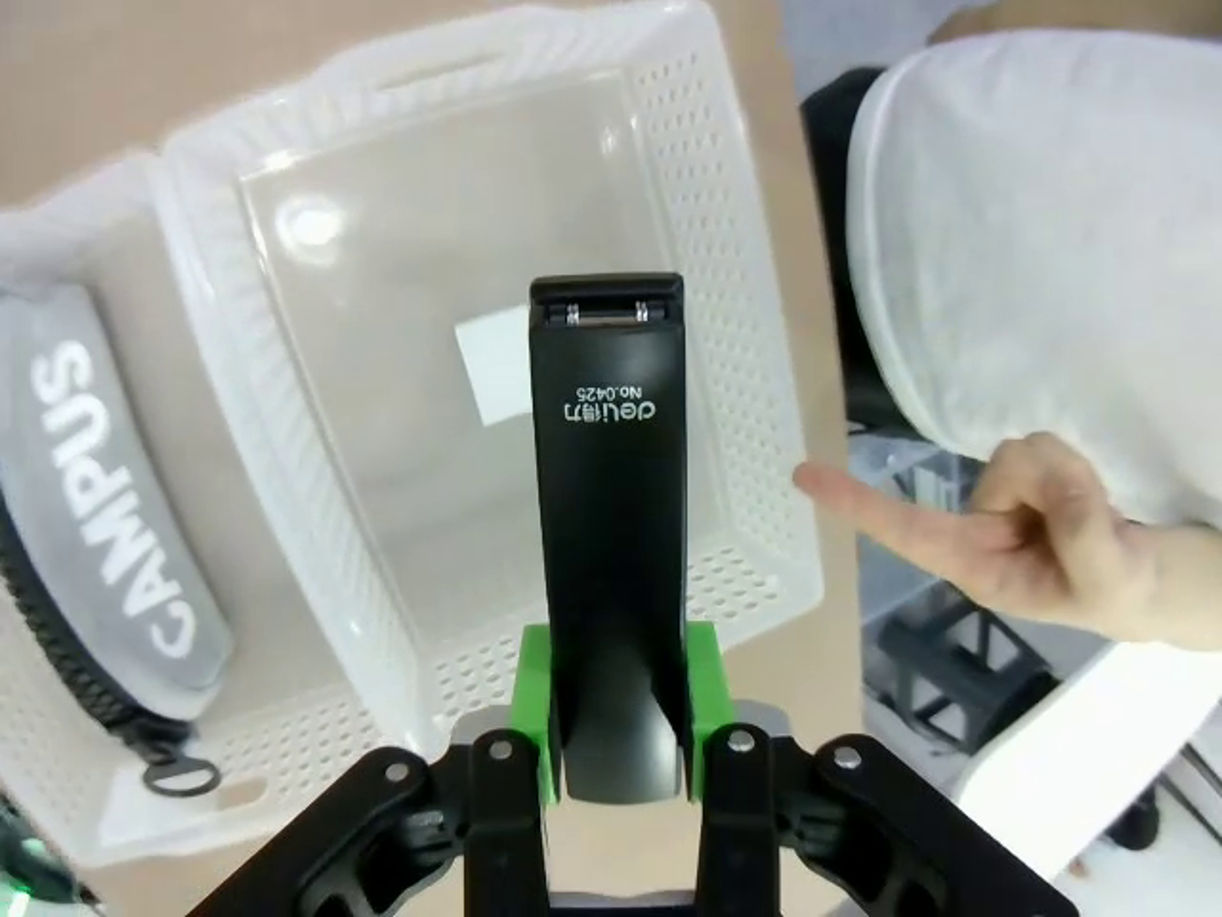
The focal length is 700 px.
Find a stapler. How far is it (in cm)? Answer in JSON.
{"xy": [610, 554], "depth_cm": 13.4}
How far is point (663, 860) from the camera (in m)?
0.47
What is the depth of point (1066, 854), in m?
0.88
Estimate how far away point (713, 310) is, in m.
0.32
